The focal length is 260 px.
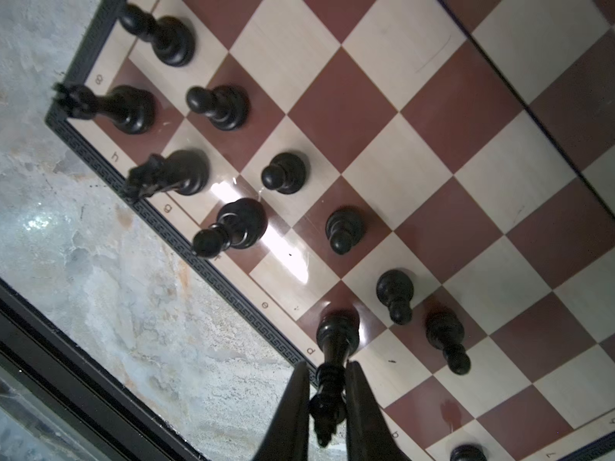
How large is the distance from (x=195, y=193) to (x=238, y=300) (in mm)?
51

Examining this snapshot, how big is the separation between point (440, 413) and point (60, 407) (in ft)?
0.824

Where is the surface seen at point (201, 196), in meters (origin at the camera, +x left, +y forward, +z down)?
(0.047, 0.121, -0.014)

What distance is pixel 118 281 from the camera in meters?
0.163

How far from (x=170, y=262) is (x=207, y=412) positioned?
0.321 feet

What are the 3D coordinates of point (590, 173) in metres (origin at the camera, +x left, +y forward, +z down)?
(-0.104, 0.088, -0.020)

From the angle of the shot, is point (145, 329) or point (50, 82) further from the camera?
point (145, 329)

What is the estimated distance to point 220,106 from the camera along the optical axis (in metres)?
0.095

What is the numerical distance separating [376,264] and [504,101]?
74mm

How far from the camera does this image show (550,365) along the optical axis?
4.27 inches

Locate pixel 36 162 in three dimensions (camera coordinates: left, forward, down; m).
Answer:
(0.147, 0.153, -0.035)

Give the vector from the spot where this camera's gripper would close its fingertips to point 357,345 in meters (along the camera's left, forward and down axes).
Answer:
(-0.017, 0.019, -0.002)

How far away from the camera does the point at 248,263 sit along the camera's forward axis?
0.125 metres

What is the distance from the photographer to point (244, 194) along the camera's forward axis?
11.6 centimetres

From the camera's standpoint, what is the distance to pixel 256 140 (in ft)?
0.358

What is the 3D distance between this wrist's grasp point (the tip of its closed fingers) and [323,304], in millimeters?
32

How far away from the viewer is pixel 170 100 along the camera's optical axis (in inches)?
4.42

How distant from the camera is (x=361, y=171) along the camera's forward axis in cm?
10.4

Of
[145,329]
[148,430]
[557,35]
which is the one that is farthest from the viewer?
[148,430]

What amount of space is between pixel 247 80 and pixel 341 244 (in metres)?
0.071

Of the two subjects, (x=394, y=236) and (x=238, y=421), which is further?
(x=238, y=421)

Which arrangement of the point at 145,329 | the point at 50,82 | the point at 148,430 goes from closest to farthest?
1. the point at 50,82
2. the point at 145,329
3. the point at 148,430

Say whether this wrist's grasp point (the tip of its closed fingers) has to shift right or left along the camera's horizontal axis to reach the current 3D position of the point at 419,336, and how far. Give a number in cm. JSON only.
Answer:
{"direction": "right", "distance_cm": 4.6}

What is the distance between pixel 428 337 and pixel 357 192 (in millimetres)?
67

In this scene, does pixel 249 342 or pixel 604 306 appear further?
pixel 249 342

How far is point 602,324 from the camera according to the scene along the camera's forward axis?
0.329 ft

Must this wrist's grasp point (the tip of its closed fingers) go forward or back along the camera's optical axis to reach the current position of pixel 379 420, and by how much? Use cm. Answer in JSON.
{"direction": "back", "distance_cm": 2.8}
